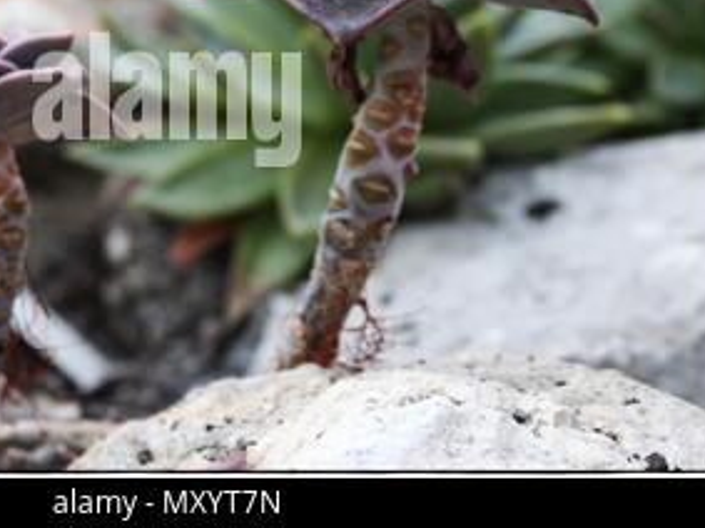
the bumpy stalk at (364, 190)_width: 2.0 centimeters.
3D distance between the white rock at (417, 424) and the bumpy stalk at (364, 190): 7.0 centimeters.
